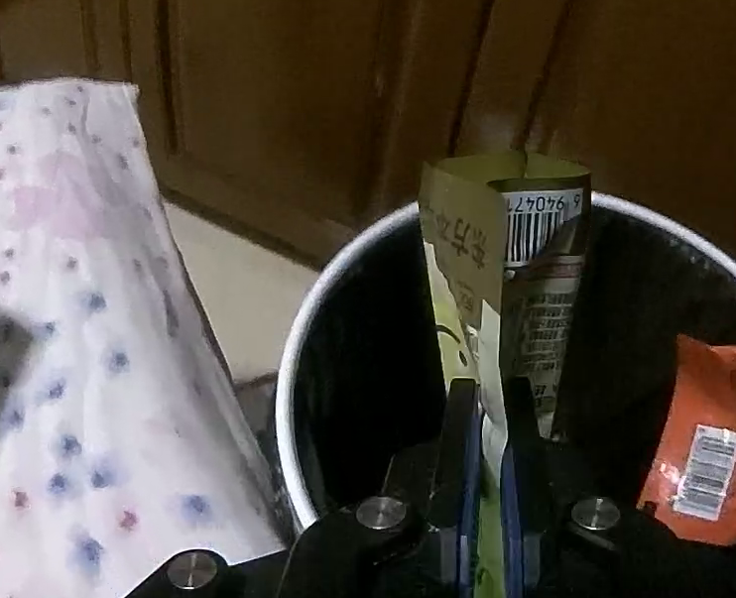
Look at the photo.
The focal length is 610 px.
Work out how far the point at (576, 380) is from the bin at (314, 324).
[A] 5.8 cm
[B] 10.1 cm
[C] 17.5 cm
C
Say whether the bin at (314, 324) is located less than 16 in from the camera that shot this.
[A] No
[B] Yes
B
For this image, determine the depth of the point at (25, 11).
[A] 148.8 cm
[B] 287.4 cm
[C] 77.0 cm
C
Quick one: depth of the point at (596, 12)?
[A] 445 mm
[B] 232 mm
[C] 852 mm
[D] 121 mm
A
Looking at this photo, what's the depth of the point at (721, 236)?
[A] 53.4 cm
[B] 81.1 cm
A
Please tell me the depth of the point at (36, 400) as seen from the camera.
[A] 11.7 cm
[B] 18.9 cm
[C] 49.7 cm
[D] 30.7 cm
B
